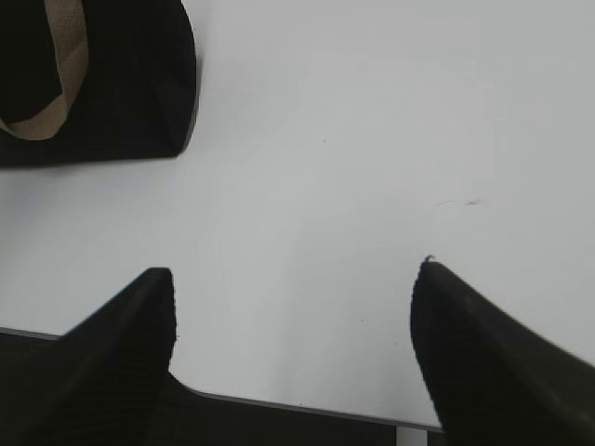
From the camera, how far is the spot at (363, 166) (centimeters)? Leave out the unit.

38.7

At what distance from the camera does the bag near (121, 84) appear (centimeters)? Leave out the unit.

35.5

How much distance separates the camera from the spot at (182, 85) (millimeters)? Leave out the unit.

402

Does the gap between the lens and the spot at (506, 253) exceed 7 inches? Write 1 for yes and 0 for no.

1

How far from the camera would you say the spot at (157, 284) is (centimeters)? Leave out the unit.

10.5

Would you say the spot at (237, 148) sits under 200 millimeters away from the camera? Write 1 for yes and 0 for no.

0

